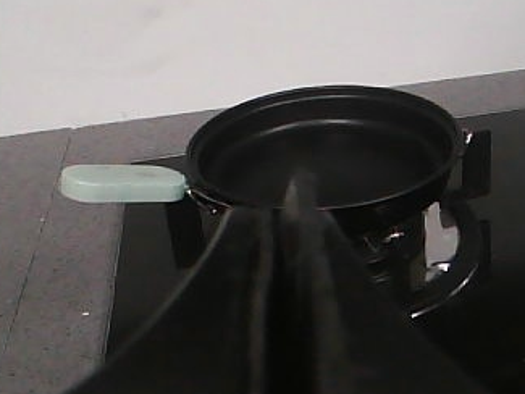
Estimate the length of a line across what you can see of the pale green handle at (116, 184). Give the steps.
True size: about 6.3 cm
Edge pixels: (58, 184), (184, 184)
Apparent size = 184 - 58 = 126 px
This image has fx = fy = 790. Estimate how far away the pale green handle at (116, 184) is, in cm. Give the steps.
Distance = focal length * true size / apparent size = 790 * 6.3 / 126 = 39.5 cm
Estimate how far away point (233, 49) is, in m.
0.756
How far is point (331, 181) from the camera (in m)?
0.502
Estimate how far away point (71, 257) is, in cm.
55.3
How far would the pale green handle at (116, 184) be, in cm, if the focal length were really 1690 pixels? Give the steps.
Distance = focal length * true size / apparent size = 1690 * 6.3 / 126 = 84.5 cm
